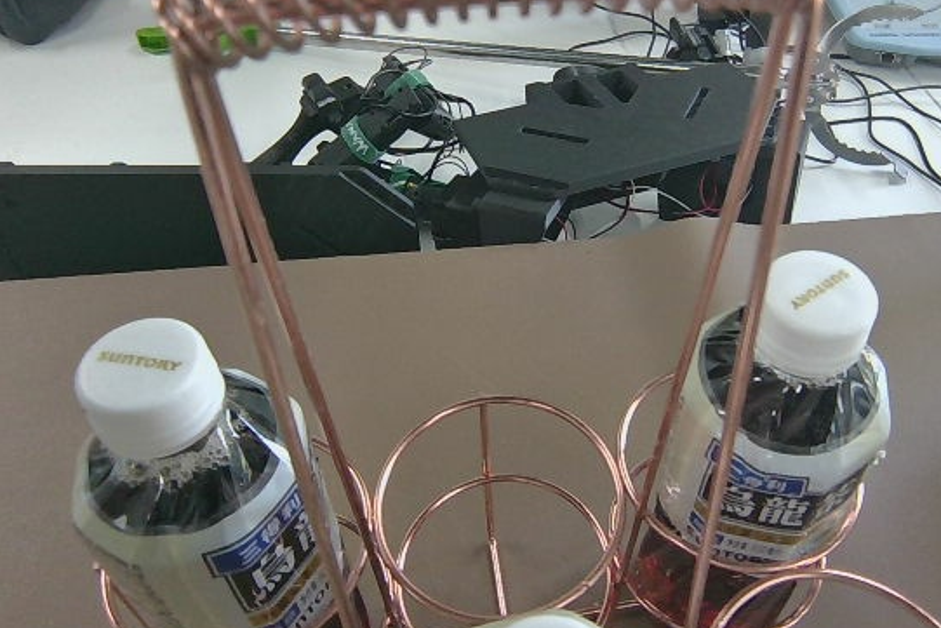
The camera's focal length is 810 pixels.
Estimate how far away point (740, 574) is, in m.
0.28
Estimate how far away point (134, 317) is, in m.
0.49
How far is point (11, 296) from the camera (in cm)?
50.3
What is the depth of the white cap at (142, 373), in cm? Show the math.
Real size ≈ 3.3 cm
Edges: (120, 328), (180, 449)
Size in the image = √((180 - 120)² + (449 - 328)²) = 135 px
Depth = focal length · real size / size in the image = 810 · 3.3 / 135 = 19.8 cm
